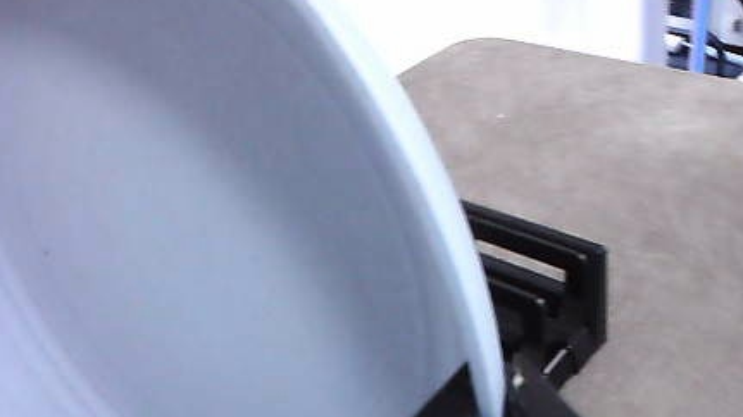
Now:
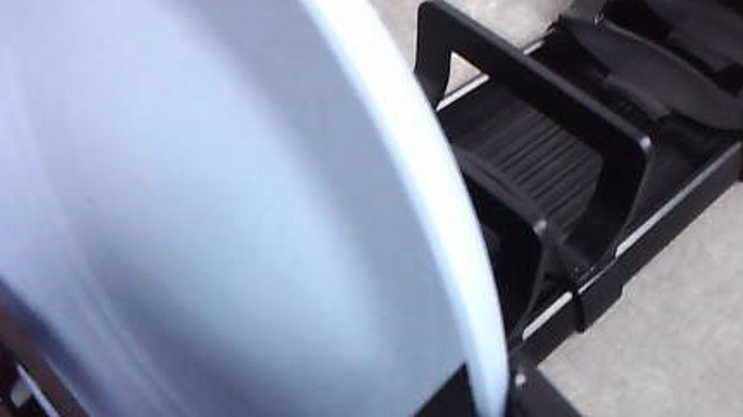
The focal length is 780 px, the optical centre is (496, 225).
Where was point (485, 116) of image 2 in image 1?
hidden
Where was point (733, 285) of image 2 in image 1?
out of view
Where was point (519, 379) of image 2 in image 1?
on the gripper
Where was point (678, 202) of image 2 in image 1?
out of view
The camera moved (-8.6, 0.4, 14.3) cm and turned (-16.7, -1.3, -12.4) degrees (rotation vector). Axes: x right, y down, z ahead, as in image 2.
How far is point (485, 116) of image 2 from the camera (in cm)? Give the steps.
Same point in image 1: hidden, so can't triangulate
Estimated depth ≈ 34.0 cm
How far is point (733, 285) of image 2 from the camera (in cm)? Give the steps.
Same point in image 1: out of view, so can't triangulate
Estimated depth ≈ 31.0 cm
